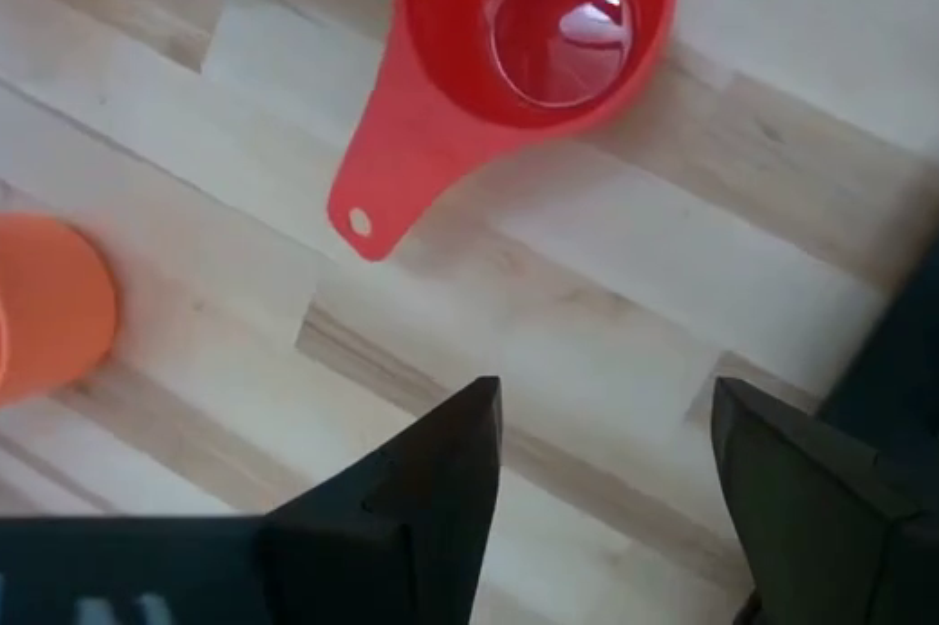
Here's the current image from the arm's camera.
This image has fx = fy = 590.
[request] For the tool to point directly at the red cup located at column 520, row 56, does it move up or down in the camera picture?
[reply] Up
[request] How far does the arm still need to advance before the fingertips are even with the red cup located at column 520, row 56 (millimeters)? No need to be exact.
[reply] Roughly 129 millimetres
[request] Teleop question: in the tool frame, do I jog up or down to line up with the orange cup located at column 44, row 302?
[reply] Down
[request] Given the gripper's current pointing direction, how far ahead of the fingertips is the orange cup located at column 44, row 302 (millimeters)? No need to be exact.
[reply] Roughly 118 millimetres
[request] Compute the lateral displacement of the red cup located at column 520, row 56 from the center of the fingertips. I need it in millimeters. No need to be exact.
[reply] 23 millimetres left
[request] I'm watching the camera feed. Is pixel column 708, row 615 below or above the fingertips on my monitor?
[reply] Below
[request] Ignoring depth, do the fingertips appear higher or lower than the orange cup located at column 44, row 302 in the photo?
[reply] Lower
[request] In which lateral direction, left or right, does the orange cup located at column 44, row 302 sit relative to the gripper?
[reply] Left
